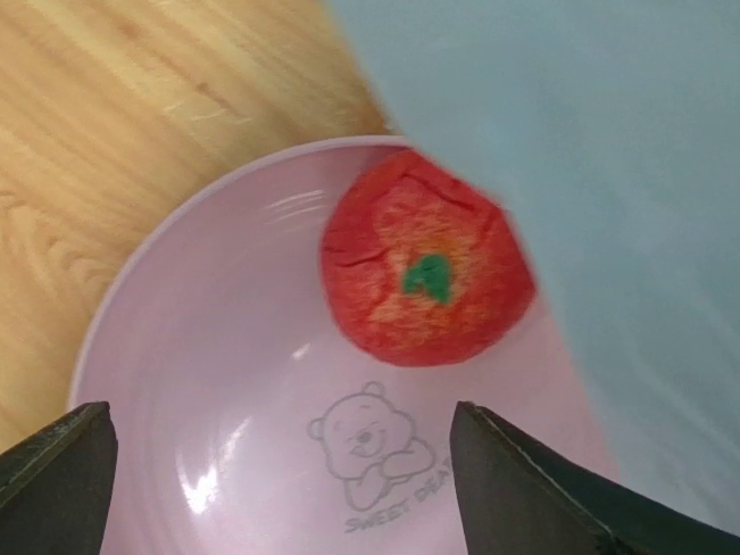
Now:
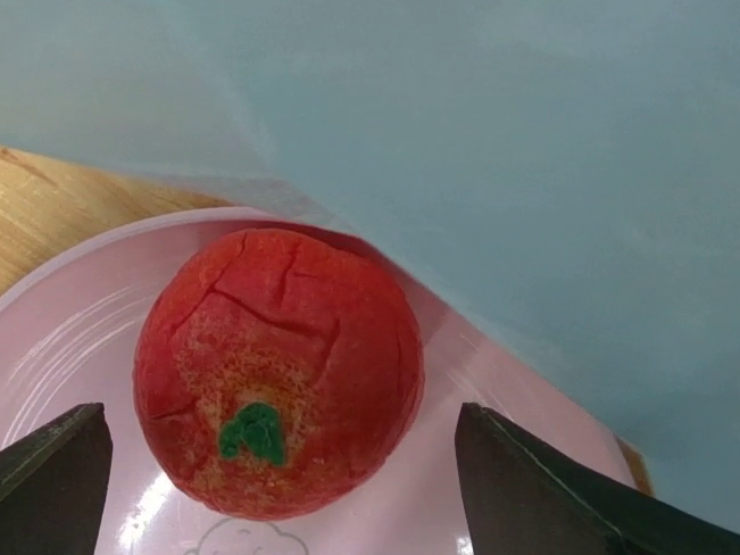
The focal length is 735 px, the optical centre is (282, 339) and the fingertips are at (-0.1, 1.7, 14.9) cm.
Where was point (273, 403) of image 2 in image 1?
[445, 257]
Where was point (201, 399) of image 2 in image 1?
[391, 250]
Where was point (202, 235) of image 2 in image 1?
[369, 156]
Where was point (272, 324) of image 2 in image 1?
[450, 202]
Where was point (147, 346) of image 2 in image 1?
[345, 213]
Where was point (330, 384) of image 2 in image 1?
[488, 249]
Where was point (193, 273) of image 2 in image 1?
[383, 169]
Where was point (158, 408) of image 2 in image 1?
[352, 256]
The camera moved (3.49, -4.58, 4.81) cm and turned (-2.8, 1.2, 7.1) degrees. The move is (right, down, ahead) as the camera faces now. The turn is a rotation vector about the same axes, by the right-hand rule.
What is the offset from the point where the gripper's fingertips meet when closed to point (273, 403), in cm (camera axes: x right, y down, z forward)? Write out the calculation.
Same point in image 1: (445, 257)
Lens distortion: small
Without the rotation = (445, 257) rotated by (2.8, -1.2, -7.1) degrees = (416, 202)
Shift in y = 202 − 403 = -201 px
Pixels from centre = 202 − 339 = -137 px
Depth = (focal length × move down − pixels from centre × move ahead) / shift = (735 × (-4.58) − (-137) × 4.81) / (-201) = (-3366.3 − (-658.97)) / (-201) = -2707.33 / (-201) = 13.5 cm
Right of the camera = (x − centre x) × depth / focal length = (273 − 282) × 13.5 / 735 = -0.2 cm
Down from the camera = (y − centre y) × depth / focal length = (403 − 339) × 13.5 / 735 = 1.2 cm
Offset = (right, down, depth) − fingertips = (-0.2, 1.2, 13.5) − (-0.1, 1.7, 14.9) = (-0.1, -0.5, -1.4) cm
If I closed now, would that point be between the fingertips? maybe
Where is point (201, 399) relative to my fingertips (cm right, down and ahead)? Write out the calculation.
Same point in image 1: (391, 250)
Lens distortion: small
Without the rotation = (391, 250) rotated by (2.8, -1.2, -7.1) degrees = (362, 202)
Shift in y = 202 − 399 = -197 px
Pixels from centre = 202 − 339 = -137 px
Depth = (focal length × move down − pixels from centre × move ahead) / shift = (735 × (-4.58) − (-137) × 4.81) / (-197) = (-3366.3 − (-658.97)) / (-197) = -2707.33 / (-197) = 13.7 cm
Right of the camera = (x − centre x) × depth / focal length = (201 − 282) × 13.7 / 735 = -1.5 cm
Down from the camera = (y − centre y) × depth / focal length = (399 − 339) × 13.7 / 735 = 1.1 cm
Offset = (right, down, depth) − fingertips = (-1.5, 1.1, 13.7) − (-0.1, 1.7, 14.9) = (-1.4, -0.6, -1.2) cm
If I closed now, would that point be between the fingertips? maybe
